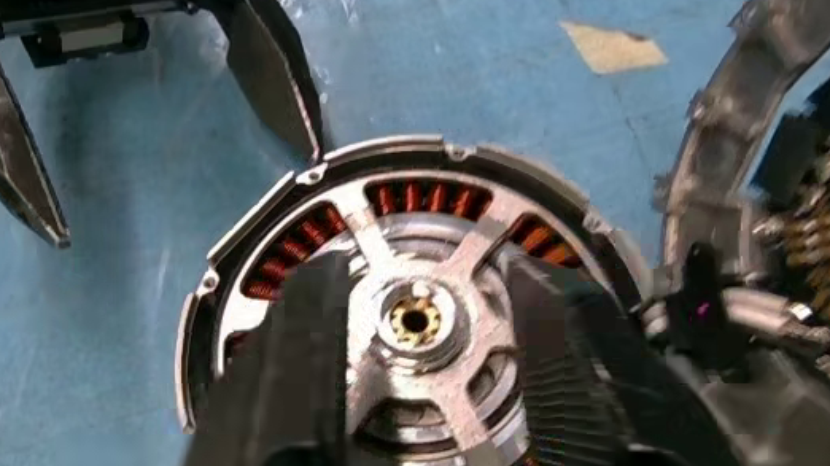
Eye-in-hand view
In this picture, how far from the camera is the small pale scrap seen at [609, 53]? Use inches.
8.0 inches
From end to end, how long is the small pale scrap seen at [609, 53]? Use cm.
2.8 centimetres
